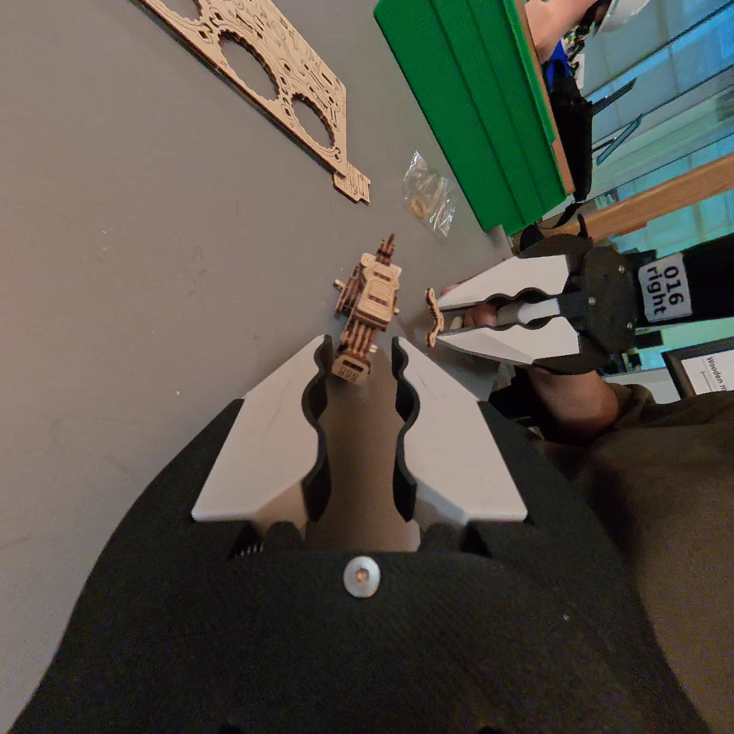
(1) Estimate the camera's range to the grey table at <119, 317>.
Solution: 101 mm.
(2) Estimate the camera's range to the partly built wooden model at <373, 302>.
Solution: 136 mm.
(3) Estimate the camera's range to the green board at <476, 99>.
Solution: 328 mm.
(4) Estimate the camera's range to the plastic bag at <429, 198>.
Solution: 293 mm.
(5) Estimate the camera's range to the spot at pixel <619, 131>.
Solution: 4636 mm.
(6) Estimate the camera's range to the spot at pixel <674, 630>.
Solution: 162 mm.
